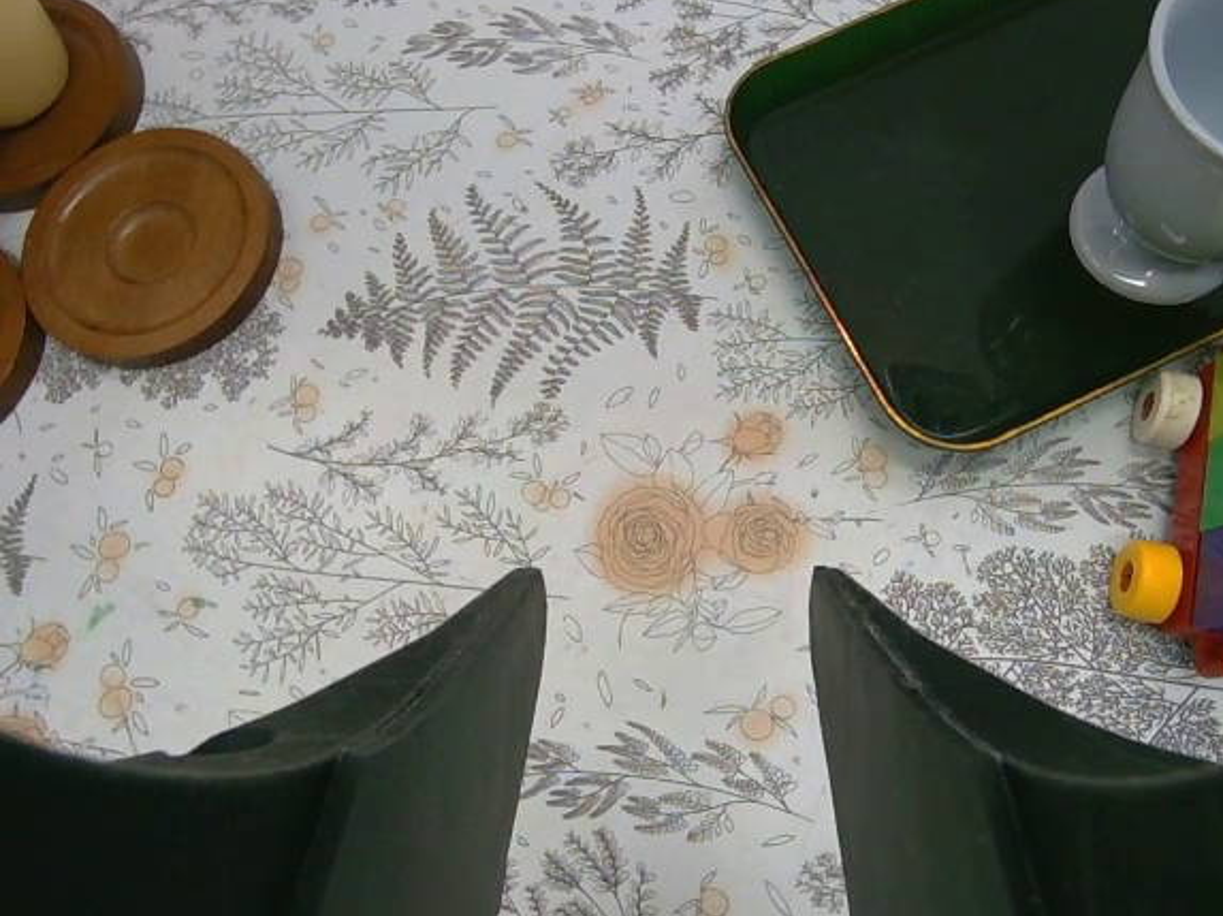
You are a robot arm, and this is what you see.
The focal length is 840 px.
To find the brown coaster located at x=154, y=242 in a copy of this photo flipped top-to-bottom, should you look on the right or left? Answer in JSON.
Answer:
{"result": "left"}
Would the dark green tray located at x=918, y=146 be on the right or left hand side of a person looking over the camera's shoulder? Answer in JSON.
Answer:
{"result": "right"}
